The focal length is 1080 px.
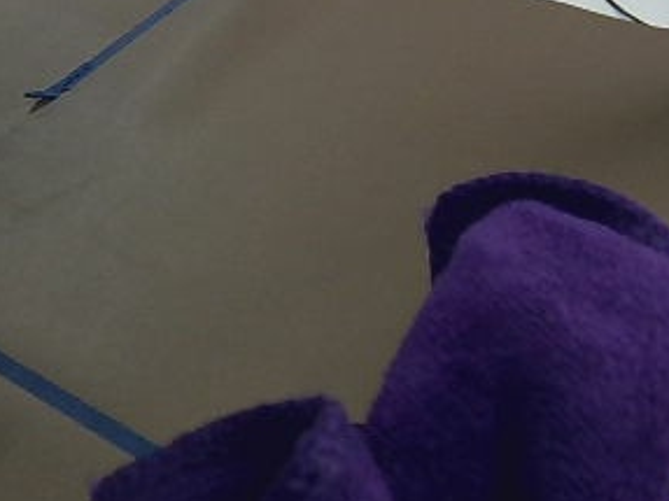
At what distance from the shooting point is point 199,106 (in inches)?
25.43

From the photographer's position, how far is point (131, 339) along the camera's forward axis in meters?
0.523

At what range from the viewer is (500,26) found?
67.7 centimetres

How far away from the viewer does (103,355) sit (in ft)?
1.693

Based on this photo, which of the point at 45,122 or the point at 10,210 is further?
the point at 45,122

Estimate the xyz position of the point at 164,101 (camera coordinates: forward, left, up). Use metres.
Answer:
(0.651, 0.104, 0.091)

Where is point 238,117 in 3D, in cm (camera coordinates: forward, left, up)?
(63.4, 5.7, 7.9)

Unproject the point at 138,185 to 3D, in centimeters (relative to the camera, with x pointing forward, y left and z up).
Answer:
(60.0, 10.9, 3.7)

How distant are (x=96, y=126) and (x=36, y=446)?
0.734ft

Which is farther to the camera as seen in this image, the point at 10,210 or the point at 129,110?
the point at 129,110

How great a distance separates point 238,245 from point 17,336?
0.388ft

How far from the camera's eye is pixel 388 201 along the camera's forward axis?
1.884ft

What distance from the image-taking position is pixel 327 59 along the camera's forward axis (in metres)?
0.668

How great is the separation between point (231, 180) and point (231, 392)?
145 millimetres

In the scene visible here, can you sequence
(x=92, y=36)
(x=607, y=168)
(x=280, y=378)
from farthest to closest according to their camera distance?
(x=92, y=36)
(x=607, y=168)
(x=280, y=378)

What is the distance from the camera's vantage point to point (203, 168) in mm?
605

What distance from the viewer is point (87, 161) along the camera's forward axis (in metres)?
0.618

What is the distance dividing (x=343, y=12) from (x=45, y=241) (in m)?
0.255

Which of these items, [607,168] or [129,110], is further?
[129,110]

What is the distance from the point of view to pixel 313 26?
0.694m

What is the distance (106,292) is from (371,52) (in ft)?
0.776

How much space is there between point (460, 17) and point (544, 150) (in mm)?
140

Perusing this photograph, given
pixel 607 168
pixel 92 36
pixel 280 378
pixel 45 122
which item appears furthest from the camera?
pixel 92 36
